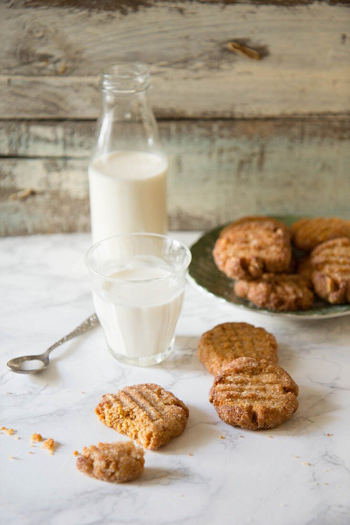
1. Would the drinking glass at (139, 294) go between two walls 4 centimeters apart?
No.
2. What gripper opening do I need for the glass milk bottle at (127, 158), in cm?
7.0
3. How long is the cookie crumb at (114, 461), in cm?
4.8
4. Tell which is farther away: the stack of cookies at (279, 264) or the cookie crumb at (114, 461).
stack of cookies
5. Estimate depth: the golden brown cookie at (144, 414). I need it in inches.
25.9
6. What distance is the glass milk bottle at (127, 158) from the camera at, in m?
0.834
